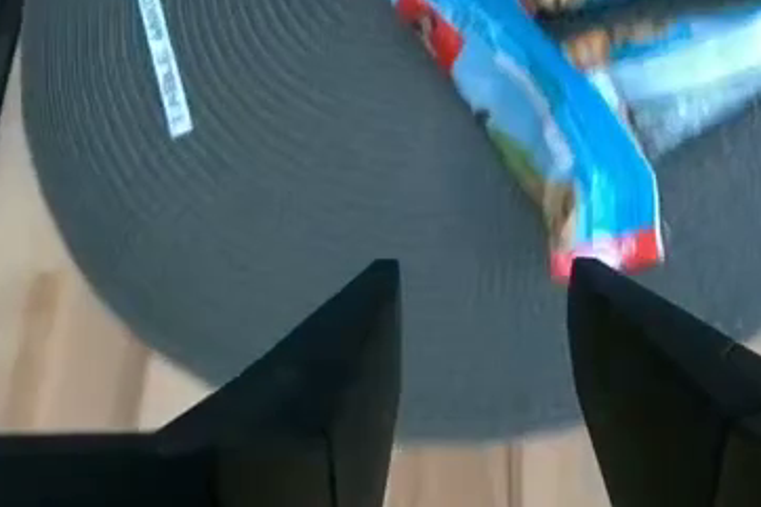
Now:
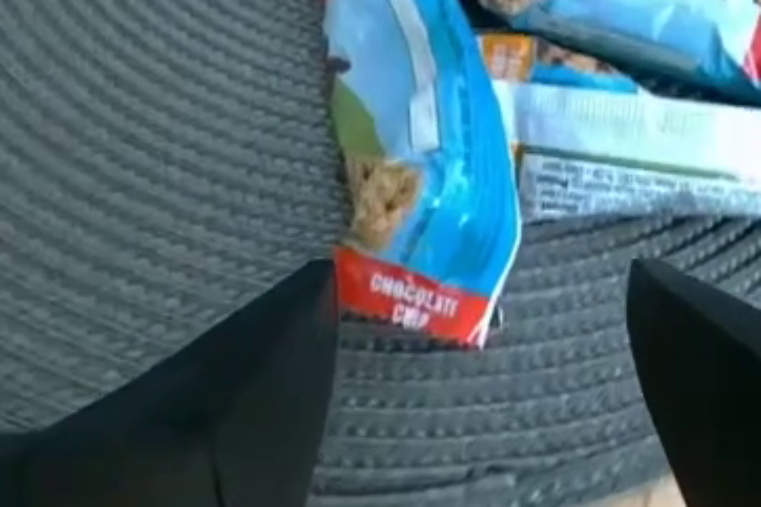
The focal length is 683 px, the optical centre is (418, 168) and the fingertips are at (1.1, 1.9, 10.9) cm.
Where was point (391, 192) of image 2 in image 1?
[560, 201]
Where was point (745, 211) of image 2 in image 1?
out of view
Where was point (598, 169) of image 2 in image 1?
[688, 97]
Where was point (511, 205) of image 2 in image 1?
[640, 164]
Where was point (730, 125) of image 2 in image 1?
out of view
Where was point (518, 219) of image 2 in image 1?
[649, 169]
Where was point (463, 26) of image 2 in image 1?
[549, 50]
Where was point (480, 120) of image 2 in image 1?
[593, 125]
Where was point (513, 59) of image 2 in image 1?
[594, 48]
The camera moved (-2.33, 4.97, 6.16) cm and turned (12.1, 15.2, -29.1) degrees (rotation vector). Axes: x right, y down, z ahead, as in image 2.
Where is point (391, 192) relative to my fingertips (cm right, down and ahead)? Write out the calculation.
Match in image 1: (560, 201)
Lens distortion: small
Corrected for the turn = (560, 201) rotated by (-12.1, -15.2, 29.1) degrees = (314, 364)
Shift in y = 364 - 192 = 172 px
Pixels from centre = 364 - 168 = 196 px
Depth = (focal length × move down - pixels from centre × move ahead) / shift = (683 × 4.97 - 196 × 6.16) / 172 = (3394.51 - 1207.36) / 172 = 2187.15 / 172 = 12.7 cm
Right of the camera = (x - centre x) × depth / focal length = (391 - 418) × 12.7 / 683 = -0.5 cm
Down from the camera = (y - centre y) × depth / focal length = (192 - 168) × 12.7 / 683 = 0.4 cm
From the fingertips = (right, down, depth) - fingertips = (-0.5, 0.4, 12.7) - (1.1, 1.9, 10.9) = (-1.6, -1.5, 1.8) cm
Would the fingertips close on that exact spot? no
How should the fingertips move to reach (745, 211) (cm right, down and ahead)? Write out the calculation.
Match in image 1: out of view, so can't triangulate
Depth ≈ 14.8 cm
Right of the camera = (x - centre x) × depth / focal length = (745 - 418) × 14.8 / 683 = 7.1 cm
Down from the camera = (y - centre y) × depth / focal length = (211 - 168) × 14.8 / 683 = 0.9 cm
From the fingertips = (right, down, depth) - fingertips = (7.1, 0.9, 14.8) - (1.1, 1.9, 10.9) = (6.0, -1.0, 3.9) cm
Would the fingertips close on that exact spot? no
